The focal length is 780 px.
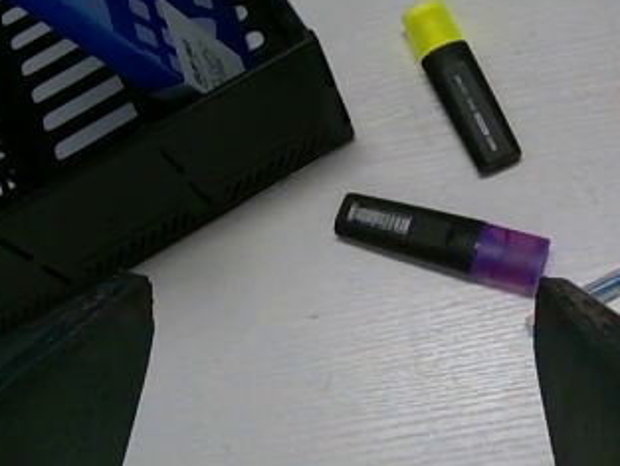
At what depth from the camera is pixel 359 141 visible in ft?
1.38

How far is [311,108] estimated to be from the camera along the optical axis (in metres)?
0.38

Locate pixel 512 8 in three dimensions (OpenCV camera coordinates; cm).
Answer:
(11.5, -12.7, 42.9)

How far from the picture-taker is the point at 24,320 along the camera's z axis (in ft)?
1.38

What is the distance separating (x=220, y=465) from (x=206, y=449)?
0.01 metres

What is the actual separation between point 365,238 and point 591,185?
4.56 inches

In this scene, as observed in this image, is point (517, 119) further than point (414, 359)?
Yes

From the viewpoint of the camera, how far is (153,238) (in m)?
0.41

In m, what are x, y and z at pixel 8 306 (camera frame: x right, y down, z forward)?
(-0.150, 0.036, 0.402)

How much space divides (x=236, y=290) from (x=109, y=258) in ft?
0.22

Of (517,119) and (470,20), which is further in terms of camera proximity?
(470,20)

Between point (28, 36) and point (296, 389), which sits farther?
point (28, 36)

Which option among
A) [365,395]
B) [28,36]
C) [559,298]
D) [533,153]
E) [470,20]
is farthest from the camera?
[28,36]

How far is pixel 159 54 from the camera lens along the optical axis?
1.094 ft

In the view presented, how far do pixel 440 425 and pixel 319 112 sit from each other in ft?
0.53

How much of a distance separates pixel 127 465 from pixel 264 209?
0.14 meters

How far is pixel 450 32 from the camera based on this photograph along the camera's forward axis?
413 millimetres

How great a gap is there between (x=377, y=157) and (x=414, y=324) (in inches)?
3.71

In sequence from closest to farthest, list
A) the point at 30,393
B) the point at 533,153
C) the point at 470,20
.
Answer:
the point at 30,393
the point at 533,153
the point at 470,20

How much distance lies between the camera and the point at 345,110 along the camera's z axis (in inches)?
15.60

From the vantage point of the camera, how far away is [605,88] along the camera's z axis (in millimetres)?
396

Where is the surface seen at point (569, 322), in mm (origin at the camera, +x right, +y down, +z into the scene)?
(41, 14, 119)

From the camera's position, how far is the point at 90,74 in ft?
1.59
